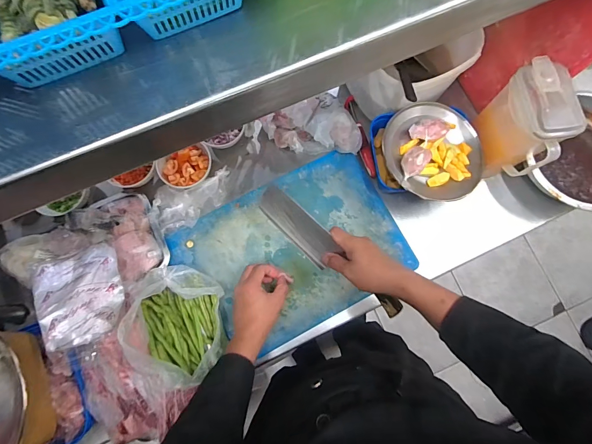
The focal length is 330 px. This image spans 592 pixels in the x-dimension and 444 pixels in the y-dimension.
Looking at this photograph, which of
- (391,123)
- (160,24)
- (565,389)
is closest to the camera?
(160,24)

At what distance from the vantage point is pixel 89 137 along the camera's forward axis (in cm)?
24.7

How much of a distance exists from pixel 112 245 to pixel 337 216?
43.2cm

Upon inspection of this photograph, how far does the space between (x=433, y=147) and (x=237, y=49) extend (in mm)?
500

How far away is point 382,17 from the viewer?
0.274m

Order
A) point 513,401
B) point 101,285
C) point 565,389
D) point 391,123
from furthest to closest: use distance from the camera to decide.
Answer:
1. point 391,123
2. point 101,285
3. point 513,401
4. point 565,389

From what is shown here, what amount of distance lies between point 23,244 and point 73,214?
9.8cm

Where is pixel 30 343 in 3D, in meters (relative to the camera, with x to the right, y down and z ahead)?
(-0.430, 0.197, 0.538)

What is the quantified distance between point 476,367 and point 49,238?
742mm

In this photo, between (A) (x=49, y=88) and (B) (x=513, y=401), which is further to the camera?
(B) (x=513, y=401)

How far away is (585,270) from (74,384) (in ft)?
6.648

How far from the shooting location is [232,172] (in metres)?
0.725

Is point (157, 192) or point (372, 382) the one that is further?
point (157, 192)

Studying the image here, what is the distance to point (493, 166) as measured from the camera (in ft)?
2.251

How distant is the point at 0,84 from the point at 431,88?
0.644 meters

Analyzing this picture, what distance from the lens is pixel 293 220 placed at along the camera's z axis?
0.566 meters

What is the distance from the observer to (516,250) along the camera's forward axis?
1.583m

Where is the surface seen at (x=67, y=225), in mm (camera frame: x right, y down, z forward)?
(-446, 7, 649)

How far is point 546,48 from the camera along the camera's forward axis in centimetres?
58.0

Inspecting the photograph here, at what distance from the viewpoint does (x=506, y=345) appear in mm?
389

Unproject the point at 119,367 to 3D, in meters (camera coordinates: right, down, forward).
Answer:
(-0.300, 0.247, 0.563)

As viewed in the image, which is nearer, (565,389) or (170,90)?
(170,90)

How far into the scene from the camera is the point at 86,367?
570mm
